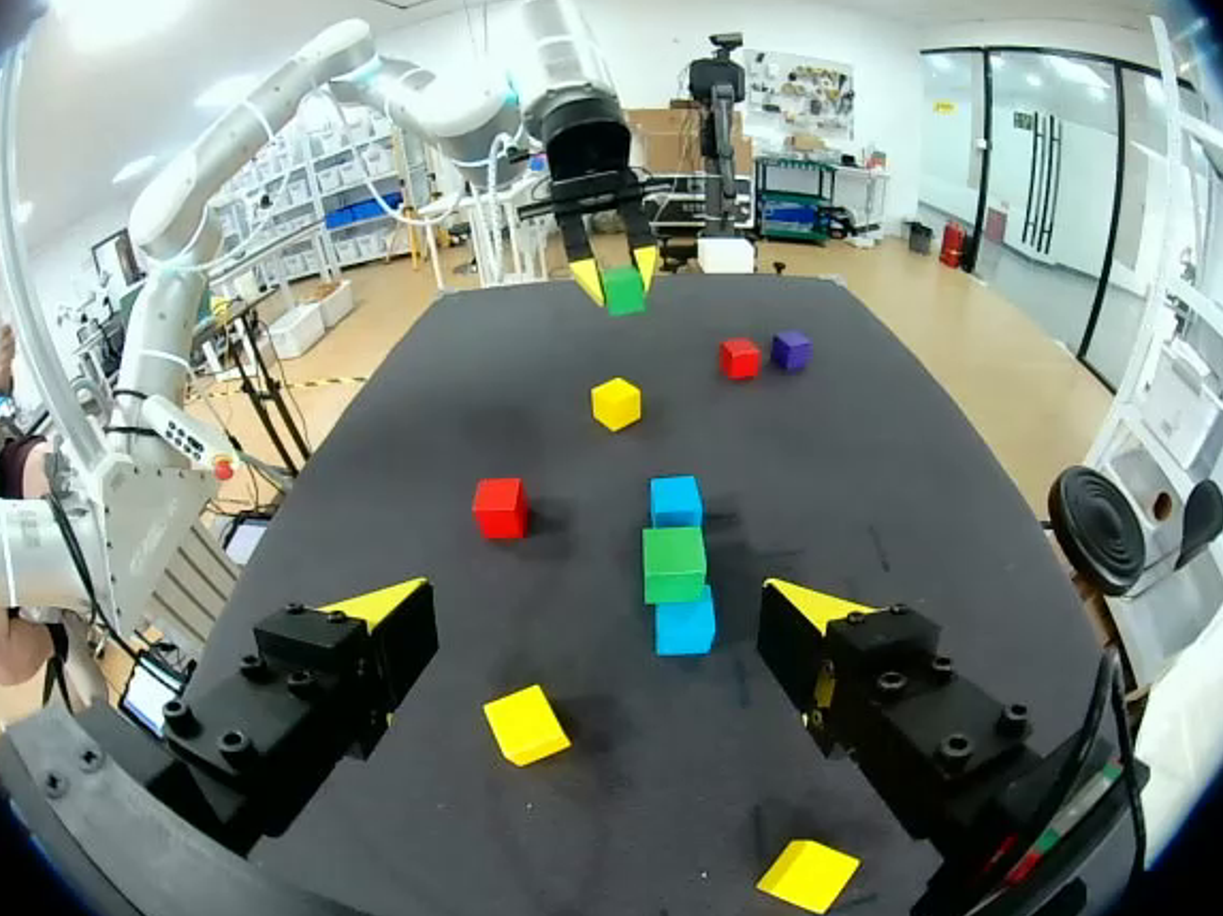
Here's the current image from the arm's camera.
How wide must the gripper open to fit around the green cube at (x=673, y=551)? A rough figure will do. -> That'd be about 3 centimetres.
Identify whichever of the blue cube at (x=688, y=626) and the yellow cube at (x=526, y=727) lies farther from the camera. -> That's the blue cube.
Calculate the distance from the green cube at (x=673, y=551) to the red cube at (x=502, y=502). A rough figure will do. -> Roughly 13 centimetres.
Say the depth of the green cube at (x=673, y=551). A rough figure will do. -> Roughly 22 centimetres.
